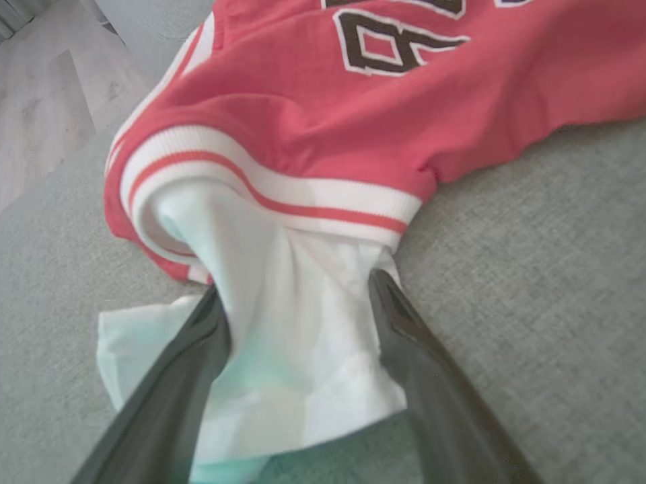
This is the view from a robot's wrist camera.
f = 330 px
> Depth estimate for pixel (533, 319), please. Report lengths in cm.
8.9 centimetres
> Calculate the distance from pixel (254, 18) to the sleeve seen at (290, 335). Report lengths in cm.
15.3 centimetres
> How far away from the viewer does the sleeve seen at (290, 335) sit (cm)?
9.3 centimetres
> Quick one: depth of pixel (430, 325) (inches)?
3.7 inches
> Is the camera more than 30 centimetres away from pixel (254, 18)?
Nope
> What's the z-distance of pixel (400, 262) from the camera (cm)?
10.6 centimetres
